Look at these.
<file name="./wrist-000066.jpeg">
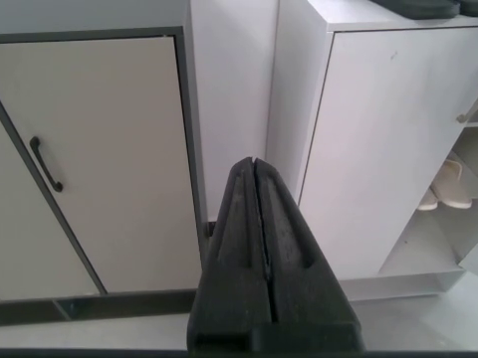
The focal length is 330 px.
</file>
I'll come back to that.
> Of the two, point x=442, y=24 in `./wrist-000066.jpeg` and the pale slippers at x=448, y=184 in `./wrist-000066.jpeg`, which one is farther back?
pale slippers at x=448, y=184 in `./wrist-000066.jpeg`
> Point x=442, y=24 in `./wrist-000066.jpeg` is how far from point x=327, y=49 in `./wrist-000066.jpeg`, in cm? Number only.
13.3
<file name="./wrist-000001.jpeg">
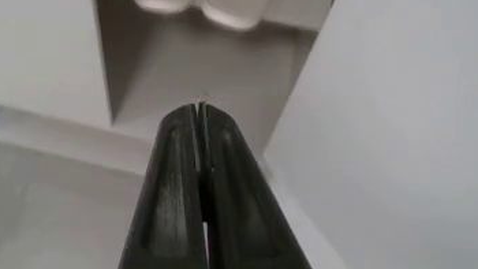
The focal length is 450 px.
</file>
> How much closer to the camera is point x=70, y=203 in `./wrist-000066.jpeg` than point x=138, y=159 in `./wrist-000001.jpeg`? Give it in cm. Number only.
23.1
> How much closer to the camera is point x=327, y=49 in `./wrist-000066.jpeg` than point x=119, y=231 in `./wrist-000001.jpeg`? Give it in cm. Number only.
36.8
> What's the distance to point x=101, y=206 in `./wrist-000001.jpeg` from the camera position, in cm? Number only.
78.2
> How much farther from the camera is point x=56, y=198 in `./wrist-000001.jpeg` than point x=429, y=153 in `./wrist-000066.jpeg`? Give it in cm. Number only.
23.6
